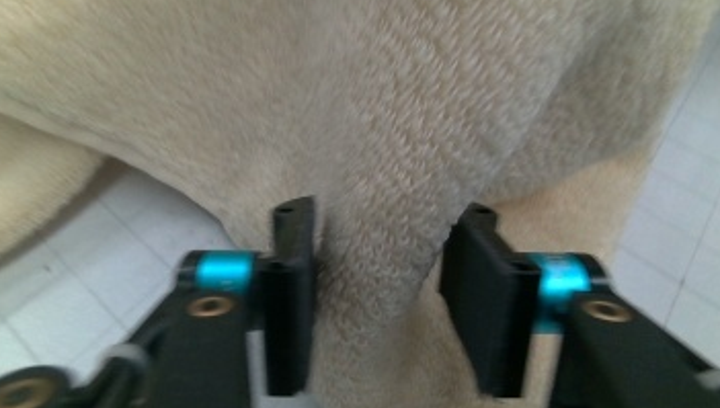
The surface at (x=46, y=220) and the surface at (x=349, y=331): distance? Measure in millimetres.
It's about 109 mm.
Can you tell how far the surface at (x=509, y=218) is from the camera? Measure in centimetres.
The surface at (x=509, y=218) sits about 12.7 cm away.
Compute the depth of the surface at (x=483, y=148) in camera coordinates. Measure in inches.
Somewhere near 3.0 in.
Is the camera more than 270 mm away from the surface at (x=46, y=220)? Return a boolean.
false
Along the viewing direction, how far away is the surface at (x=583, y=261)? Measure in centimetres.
7.9 cm, roughly.
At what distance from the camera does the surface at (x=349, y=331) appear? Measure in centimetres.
About 8.5 cm.
